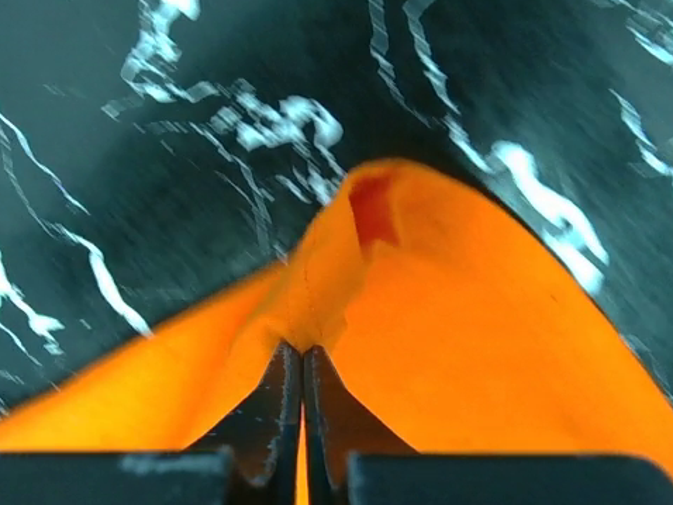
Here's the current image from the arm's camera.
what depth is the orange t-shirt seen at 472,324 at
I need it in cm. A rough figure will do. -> 18cm
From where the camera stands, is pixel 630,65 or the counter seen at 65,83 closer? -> pixel 630,65
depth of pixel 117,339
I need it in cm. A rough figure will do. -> 21cm
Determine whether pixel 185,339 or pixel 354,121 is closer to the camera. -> pixel 354,121
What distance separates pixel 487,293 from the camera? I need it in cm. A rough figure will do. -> 18cm
